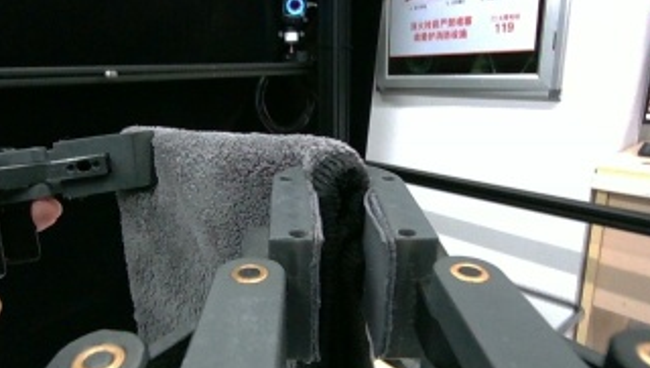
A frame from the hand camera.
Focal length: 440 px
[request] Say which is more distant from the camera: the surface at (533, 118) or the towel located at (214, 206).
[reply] surface at (533, 118)
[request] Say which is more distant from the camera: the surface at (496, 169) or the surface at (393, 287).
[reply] surface at (496, 169)
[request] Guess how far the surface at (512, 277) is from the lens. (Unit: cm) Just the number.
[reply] 147
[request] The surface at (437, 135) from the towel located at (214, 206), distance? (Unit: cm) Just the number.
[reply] 146
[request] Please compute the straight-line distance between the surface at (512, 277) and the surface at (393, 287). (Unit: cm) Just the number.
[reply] 153
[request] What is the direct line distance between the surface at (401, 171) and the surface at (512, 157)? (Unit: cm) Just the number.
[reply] 34
